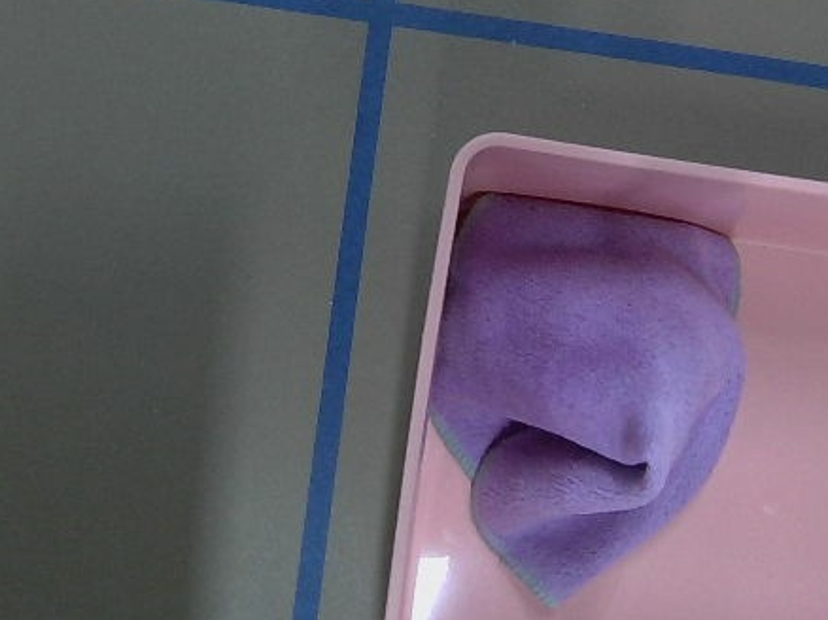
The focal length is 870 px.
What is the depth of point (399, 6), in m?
0.370
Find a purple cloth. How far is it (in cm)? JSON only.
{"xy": [590, 360], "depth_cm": 28.6}
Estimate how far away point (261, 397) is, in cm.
36.1
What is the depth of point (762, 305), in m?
0.378
